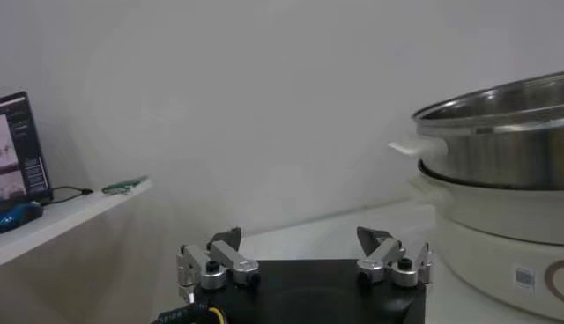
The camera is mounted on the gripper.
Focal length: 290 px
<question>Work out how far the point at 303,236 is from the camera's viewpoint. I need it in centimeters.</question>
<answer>63 cm</answer>
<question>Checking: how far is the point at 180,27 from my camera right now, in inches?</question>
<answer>26 in</answer>
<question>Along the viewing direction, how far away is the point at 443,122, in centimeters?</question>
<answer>31 cm</answer>
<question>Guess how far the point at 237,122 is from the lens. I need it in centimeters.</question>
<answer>68 cm</answer>
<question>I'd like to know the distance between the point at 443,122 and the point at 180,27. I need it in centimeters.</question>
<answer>60 cm</answer>
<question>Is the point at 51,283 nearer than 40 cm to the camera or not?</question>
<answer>no</answer>
